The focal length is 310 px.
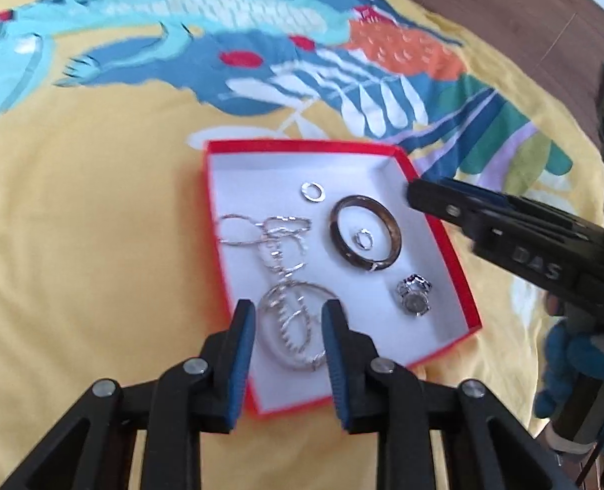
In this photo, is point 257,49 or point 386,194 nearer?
point 386,194

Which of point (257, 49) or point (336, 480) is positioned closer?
point (336, 480)

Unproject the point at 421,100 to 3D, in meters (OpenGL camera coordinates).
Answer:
(0.199, 0.235, -0.437)

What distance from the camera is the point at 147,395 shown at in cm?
7.0

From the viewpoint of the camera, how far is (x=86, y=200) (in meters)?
0.199

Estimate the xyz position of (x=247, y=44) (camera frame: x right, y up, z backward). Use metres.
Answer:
(-0.079, 0.300, -0.383)

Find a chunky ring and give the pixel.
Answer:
(413, 295)

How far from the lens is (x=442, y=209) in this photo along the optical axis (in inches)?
6.14

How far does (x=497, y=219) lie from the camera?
0.101m

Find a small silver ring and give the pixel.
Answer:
(312,192)

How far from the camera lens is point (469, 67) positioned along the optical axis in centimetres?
44.6

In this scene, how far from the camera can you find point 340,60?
0.442m

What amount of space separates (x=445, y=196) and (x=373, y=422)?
0.127 meters

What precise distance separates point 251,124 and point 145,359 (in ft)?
0.778

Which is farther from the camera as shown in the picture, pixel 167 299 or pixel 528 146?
pixel 528 146

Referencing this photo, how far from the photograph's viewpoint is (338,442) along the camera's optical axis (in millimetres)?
181

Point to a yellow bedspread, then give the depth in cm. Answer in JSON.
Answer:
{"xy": [93, 291], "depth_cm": 17.5}

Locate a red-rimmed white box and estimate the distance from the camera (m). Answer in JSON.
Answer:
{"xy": [381, 323], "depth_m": 0.244}

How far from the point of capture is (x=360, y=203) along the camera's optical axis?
11.54 inches

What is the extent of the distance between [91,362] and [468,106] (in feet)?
1.894

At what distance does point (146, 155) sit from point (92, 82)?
149 millimetres

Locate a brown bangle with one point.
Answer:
(366, 237)
